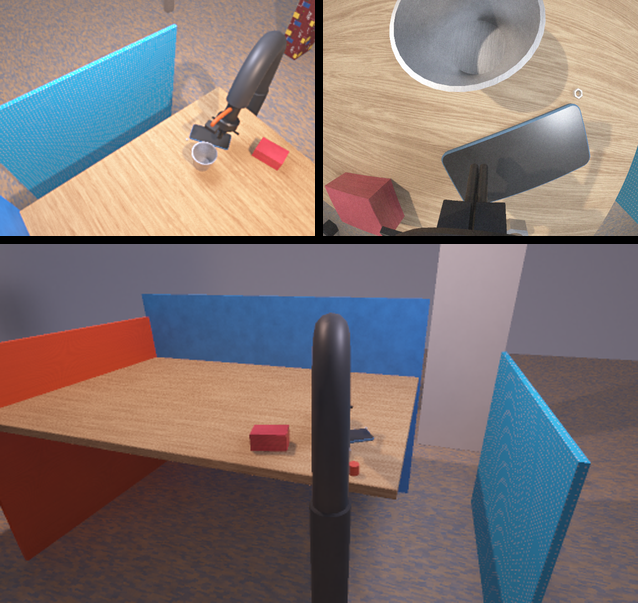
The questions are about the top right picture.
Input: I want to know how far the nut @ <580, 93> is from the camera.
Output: 15.3 cm.
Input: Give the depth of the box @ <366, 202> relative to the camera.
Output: 14.2 cm.
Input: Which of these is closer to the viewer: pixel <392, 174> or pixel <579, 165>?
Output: Pixel <579, 165>.
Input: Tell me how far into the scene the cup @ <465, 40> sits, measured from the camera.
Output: 15.3 cm.
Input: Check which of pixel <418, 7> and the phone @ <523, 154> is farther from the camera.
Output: The phone @ <523, 154>.
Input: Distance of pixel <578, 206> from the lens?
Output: 17.9 cm.
